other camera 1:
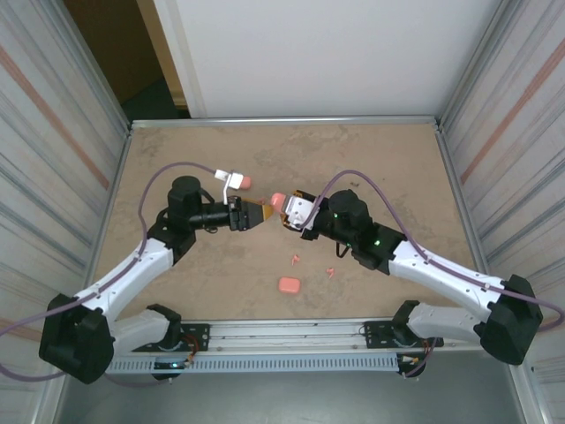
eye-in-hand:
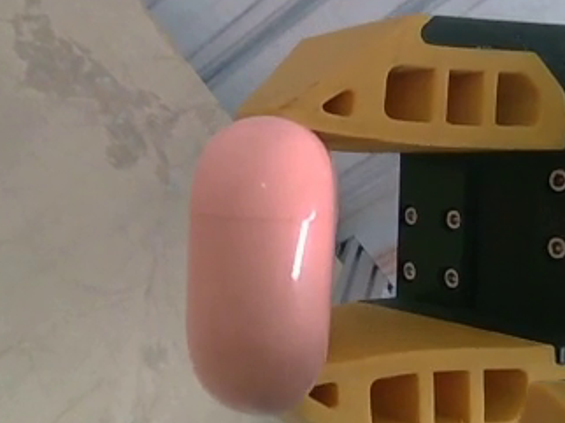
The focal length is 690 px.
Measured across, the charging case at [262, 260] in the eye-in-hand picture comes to 20 millimeters.
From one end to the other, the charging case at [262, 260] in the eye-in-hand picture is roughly 42 millimeters.
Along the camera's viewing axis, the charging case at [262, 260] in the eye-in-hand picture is 90 millimeters out.
